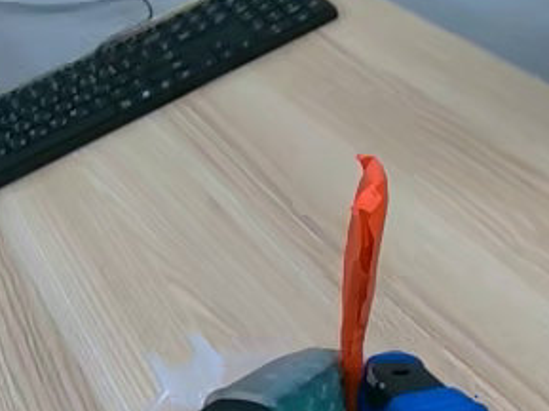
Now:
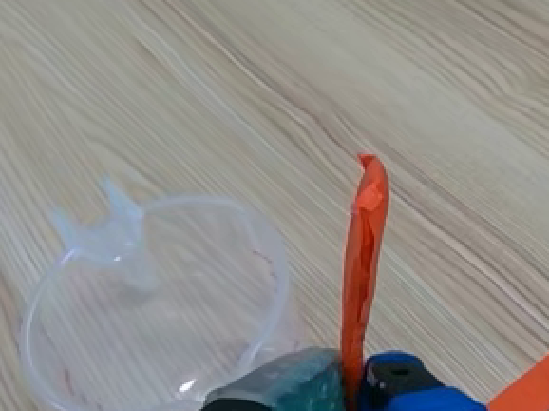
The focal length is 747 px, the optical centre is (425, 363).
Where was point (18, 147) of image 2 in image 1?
[106, 286]
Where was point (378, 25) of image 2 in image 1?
[413, 184]
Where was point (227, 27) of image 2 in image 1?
[283, 184]
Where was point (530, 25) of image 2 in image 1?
[542, 185]
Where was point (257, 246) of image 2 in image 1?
hidden
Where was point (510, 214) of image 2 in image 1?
[523, 352]
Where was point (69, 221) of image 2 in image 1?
[149, 352]
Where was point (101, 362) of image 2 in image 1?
out of view
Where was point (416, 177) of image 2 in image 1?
[444, 319]
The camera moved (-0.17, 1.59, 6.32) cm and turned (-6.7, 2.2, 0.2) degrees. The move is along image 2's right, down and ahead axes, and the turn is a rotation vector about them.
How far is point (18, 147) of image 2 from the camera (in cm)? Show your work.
Match in image 1: (106, 286)
Lens distortion: too large to triangulate
Depth by eye ≈ 44.3 cm
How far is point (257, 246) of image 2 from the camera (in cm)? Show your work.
Match in image 1: hidden, so can't triangulate
Depth by eye ≈ 29.0 cm
